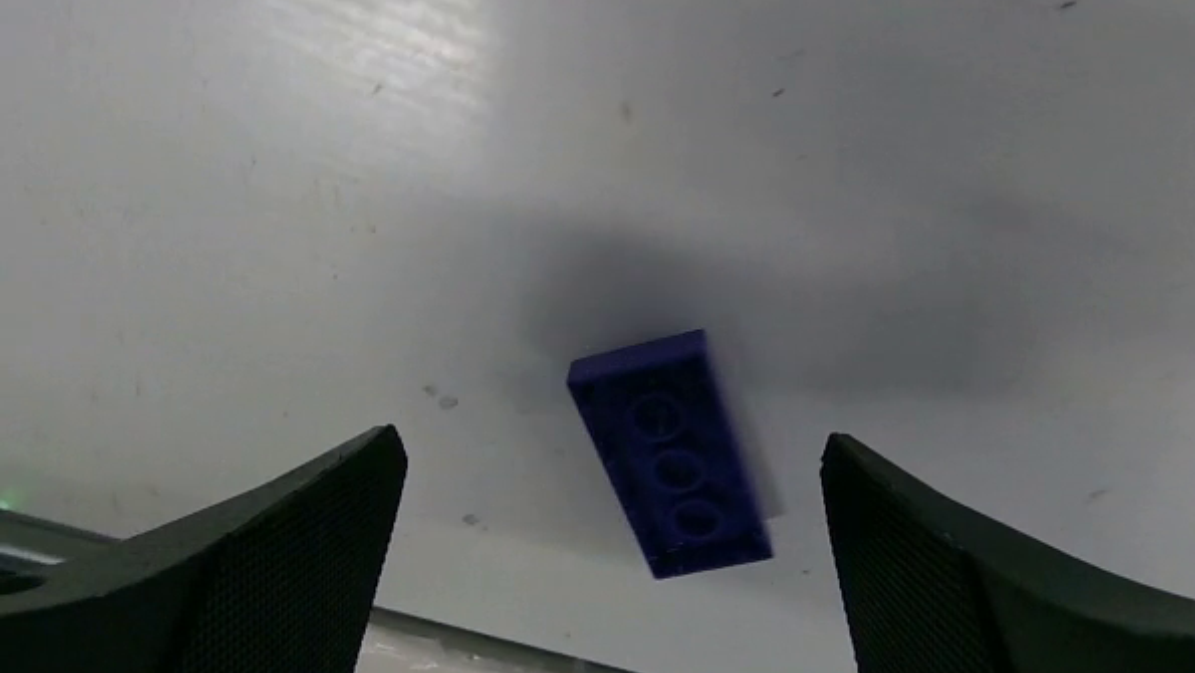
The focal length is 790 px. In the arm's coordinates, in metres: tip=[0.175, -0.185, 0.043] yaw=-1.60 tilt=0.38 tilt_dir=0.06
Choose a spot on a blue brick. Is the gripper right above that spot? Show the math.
Blue brick: at (649, 404)
Spot straight below the gripper: (618, 372)
Error right in the image ≈ 0.006 m
Error up in the image ≈ -0.009 m
Image right, in the arm's axes = (cos(yaw), sin(yaw)) = (cos(-1.60), sin(-1.60)) = (-0.029, -1.000)
Image up, in the arm's axes = (-sin(yaw), cos(yaw)) = (1.000, -0.029)
Move = error right * image right + error up * image up = 0.006 * (-0.029, -1.000) + (-0.009) * (1.000, -0.029) = (-0.009, -0.006) m
New position = tip + move = (0.175, -0.185) + (-0.009, -0.006) = (0.166, -0.191) m
Distance to move = sqrt((-0.009)^2 + (-0.006)^2) = 0.011 m
Lined up (within 0.02 m)? 0.011 < 0.02, so yes
